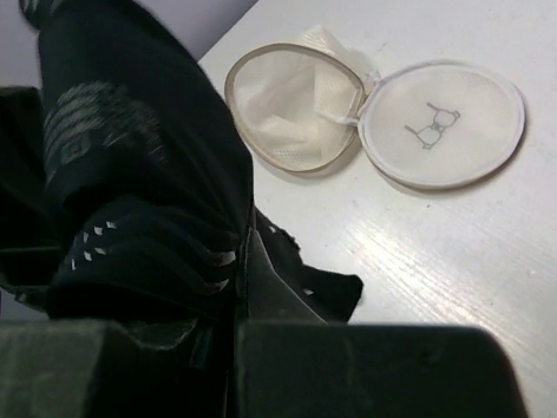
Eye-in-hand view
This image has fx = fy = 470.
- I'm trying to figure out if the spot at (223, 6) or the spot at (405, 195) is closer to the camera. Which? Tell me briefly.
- The spot at (405, 195) sits closer.
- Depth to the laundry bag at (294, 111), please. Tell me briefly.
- The camera is 57.0 cm from the laundry bag at (294, 111).
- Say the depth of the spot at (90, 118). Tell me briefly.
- The depth is 11.0 cm.
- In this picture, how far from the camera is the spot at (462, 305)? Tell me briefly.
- 41.2 cm or so.
